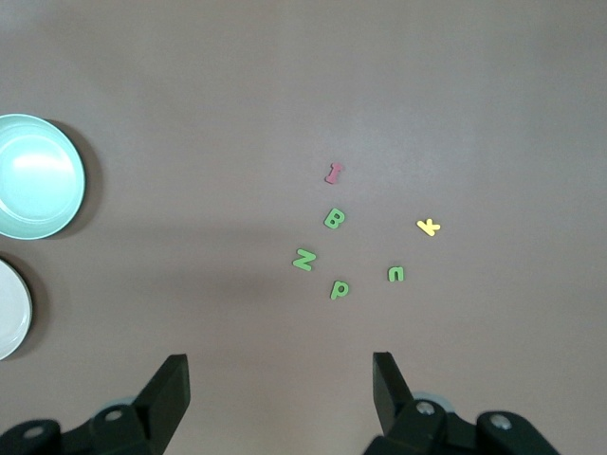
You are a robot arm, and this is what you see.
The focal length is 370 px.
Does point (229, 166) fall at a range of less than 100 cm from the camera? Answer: yep
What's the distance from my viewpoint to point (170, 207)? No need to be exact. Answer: Looks like 60 cm.
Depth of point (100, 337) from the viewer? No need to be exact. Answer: 63 cm or so.
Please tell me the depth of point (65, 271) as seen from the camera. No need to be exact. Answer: About 62 cm from the camera.
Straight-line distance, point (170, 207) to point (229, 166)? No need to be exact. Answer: Just about 12 cm.
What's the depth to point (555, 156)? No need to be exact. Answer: Looks like 58 cm.
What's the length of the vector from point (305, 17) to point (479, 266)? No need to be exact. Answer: The distance is about 49 cm.
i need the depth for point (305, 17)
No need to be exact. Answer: About 57 cm from the camera.
